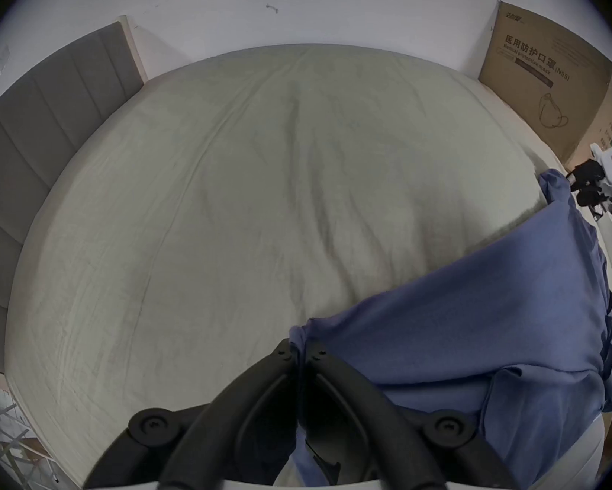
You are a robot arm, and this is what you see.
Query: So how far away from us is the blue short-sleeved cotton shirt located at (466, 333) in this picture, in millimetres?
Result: Approximately 124 millimetres.
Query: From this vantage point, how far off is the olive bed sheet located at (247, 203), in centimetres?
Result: Approximately 16.8 centimetres.
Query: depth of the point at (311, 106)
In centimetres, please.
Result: Approximately 24.8 centimetres.
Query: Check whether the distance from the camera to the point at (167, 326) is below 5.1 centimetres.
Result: No.
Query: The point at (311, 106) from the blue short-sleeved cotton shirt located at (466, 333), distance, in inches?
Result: Approximately 12.1 inches.
